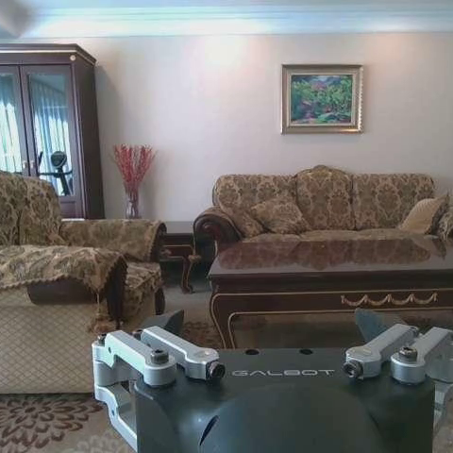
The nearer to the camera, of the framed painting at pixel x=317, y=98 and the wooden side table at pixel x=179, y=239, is the wooden side table.
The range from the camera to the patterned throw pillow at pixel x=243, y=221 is 299 cm.
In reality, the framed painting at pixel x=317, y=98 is 76 cm wide.
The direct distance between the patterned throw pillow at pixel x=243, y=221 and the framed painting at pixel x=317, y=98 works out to 153 cm.
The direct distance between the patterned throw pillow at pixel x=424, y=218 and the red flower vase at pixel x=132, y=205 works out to 262 cm.
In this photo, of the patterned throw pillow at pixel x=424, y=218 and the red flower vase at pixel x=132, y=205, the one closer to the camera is the patterned throw pillow.
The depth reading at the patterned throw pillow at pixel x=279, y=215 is 320 cm.
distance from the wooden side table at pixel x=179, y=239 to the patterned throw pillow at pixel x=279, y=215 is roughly 87 cm
